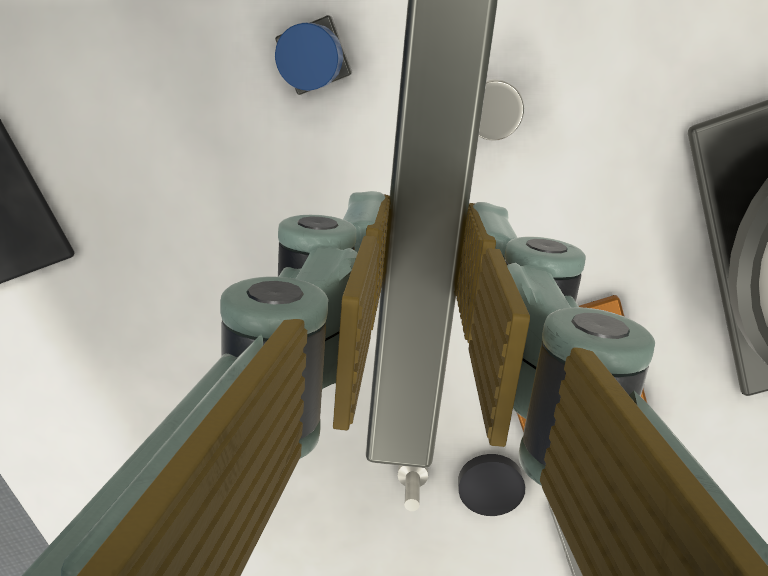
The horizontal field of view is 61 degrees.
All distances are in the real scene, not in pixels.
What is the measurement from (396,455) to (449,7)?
0.513 ft

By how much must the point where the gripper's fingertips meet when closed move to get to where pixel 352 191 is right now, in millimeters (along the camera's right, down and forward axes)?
(-35, -64, 272)

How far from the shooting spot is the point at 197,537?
0.080 meters

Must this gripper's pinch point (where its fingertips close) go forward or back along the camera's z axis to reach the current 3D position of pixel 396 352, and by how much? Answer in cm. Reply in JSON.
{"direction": "forward", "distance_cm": 2.9}

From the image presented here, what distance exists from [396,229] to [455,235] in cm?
1.9

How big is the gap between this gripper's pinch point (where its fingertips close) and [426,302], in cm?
2.4

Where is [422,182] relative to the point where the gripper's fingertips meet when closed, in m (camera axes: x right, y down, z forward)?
(0.000, -0.027, 0.006)

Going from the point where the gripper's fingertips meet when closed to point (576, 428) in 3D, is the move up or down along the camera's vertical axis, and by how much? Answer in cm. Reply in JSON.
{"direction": "down", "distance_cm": 3.1}

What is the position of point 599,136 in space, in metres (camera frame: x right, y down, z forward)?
(0.149, -0.105, 0.448)

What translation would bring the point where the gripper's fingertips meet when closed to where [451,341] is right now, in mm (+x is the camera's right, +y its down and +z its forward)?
(41, 49, 312)

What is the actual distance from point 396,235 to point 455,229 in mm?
19

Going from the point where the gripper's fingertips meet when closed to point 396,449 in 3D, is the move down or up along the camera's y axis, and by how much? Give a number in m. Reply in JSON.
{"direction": "down", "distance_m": 0.067}

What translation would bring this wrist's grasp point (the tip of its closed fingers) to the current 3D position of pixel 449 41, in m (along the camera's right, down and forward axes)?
(0.007, -0.066, -0.010)

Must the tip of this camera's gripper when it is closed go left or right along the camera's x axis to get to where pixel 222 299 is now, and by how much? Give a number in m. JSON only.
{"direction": "left", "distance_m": 0.043}

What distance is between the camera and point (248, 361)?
103 millimetres

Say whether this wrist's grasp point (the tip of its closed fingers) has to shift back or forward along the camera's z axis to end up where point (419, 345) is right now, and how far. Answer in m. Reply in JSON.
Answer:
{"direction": "forward", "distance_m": 0.028}

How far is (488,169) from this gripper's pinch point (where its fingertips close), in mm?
279

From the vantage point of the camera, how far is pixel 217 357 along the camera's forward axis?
1.737 feet

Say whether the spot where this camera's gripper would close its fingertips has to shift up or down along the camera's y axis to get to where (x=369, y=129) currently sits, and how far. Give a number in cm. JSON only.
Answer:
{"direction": "up", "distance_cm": 10.5}

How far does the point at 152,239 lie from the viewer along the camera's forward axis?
0.495 m
